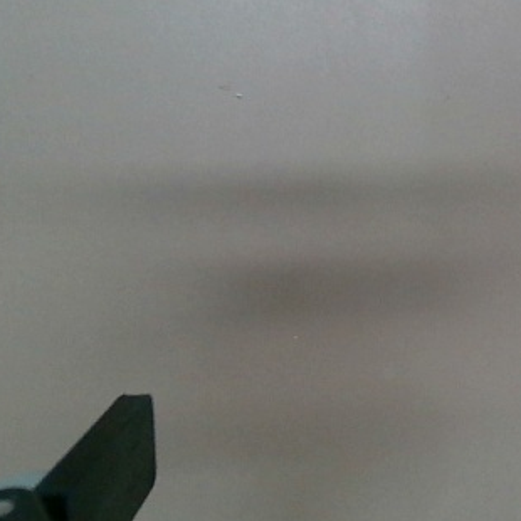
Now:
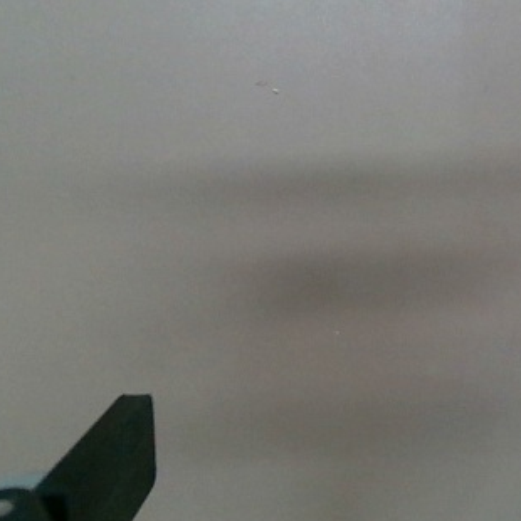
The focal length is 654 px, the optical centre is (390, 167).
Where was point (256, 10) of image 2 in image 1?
[221, 15]
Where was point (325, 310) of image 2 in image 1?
[283, 314]
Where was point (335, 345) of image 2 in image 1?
[293, 350]
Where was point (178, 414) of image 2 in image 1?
hidden
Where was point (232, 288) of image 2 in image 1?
[191, 292]
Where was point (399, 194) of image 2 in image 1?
[359, 200]
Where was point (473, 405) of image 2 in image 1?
[429, 410]
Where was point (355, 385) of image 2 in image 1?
[312, 390]
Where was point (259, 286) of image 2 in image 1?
[218, 290]
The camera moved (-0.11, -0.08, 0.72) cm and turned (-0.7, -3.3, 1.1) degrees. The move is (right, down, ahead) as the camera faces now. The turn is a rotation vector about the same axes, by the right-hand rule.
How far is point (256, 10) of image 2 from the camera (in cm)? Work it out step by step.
In image 1: (221, 15)
Lens distortion: small
Without the rotation = (221, 15) rotated by (0.7, 3.3, -1.1) degrees = (257, 12)
Parallax in y = 12 − 10 = 2 px, too small to triangulate
Estimated depth ≈ 51.8 cm
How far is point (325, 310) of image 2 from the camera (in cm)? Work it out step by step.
In image 1: (283, 314)
Lens distortion: small
Without the rotation = (283, 314) rotated by (0.7, 3.3, -1.1) degrees = (324, 306)
Parallax in y = 306 − 310 = -4 px, too small to triangulate
Estimated depth ≈ 56.8 cm
